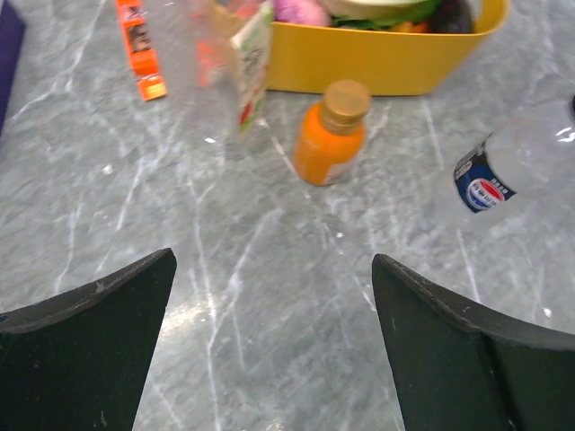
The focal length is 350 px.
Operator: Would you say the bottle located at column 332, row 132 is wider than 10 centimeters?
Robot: no
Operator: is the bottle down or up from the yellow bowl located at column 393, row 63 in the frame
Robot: down
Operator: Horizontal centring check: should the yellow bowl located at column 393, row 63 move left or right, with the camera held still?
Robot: left
